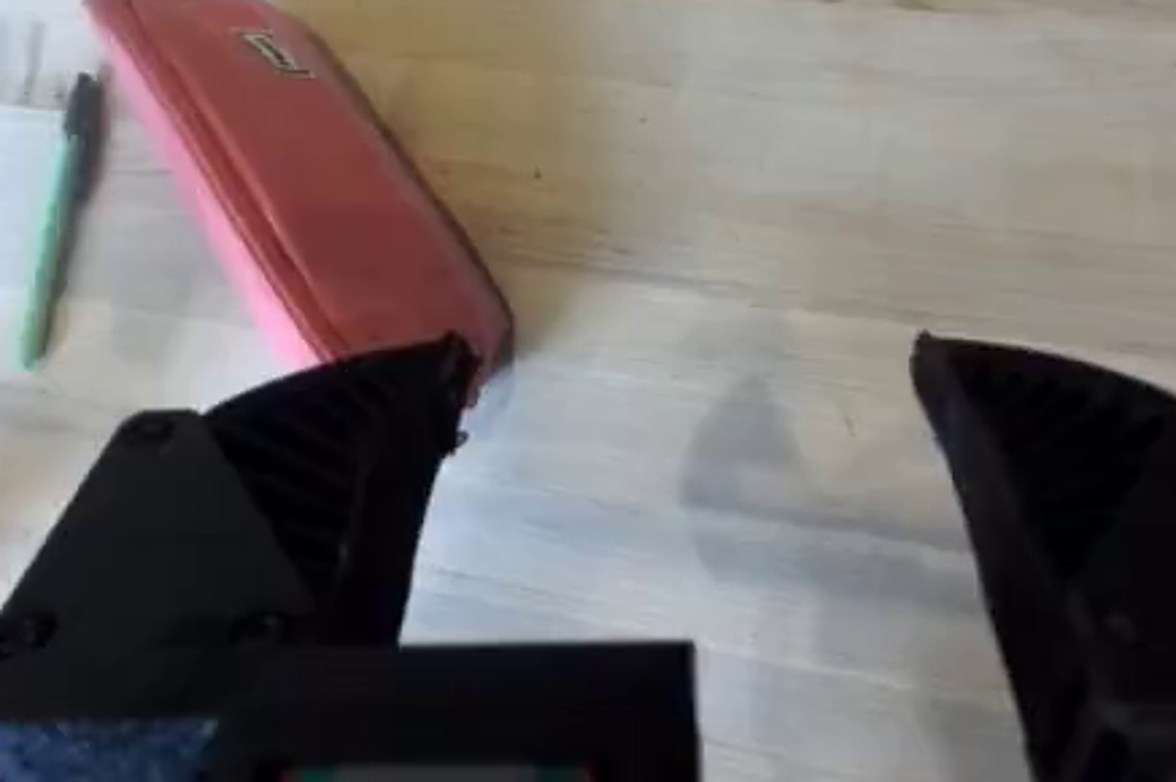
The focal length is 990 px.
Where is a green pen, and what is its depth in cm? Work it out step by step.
Position in the image: (82, 122)
Edge pixels: (32, 369), (91, 75)
Size in the image = sqrt((91 - 32)**2 + (369 - 75)**2) = 300 px
Actual size ~ 14.9 cm
Depth = focal length * actual size / size in the image = 990 * 14.9 / 300 = 49.2 cm
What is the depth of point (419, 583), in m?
0.436
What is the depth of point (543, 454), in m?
0.434
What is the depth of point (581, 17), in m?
0.459
